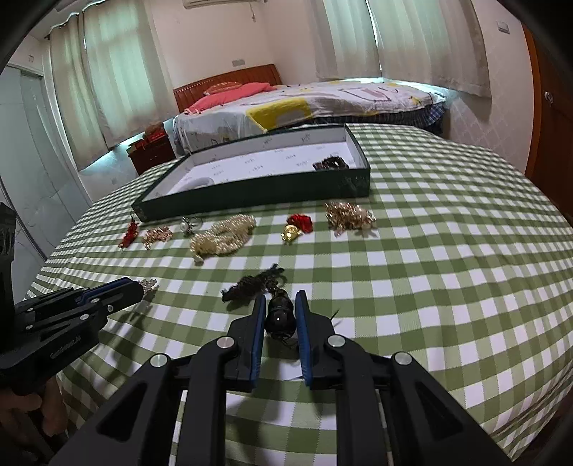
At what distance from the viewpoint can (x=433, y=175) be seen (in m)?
0.234

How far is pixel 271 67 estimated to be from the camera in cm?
218.9

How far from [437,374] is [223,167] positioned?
16.32 inches

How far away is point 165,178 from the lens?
1.156 ft

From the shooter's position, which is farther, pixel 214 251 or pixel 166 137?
pixel 166 137

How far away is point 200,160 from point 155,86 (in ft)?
7.477

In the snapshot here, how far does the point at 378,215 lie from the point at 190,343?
0.196 meters

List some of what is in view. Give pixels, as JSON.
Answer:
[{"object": "dark beaded necklace", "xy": [258, 287]}]

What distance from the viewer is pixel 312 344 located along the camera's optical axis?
78 mm

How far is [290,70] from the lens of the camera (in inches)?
81.77

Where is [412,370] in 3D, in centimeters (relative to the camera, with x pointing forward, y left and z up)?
(5.7, -4.6, -4.3)

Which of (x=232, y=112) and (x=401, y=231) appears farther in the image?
(x=232, y=112)

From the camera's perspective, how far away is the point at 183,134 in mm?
1615

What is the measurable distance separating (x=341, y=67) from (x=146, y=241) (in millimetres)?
2109

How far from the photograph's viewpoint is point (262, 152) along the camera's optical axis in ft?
1.290

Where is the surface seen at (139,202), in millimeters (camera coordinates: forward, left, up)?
(291, 221, 69)

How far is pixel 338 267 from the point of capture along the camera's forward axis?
0.160 m
